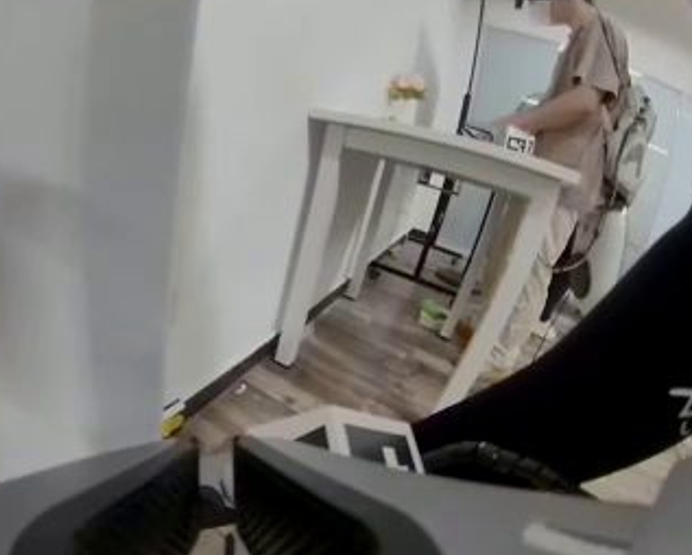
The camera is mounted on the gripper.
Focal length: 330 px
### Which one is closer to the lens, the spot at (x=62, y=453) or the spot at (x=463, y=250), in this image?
spot at (x=62, y=453)

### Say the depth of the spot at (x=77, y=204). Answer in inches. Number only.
1.9

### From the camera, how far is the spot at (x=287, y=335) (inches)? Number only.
39.0

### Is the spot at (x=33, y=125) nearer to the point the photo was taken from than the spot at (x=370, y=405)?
yes

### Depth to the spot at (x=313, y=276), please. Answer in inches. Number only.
36.3

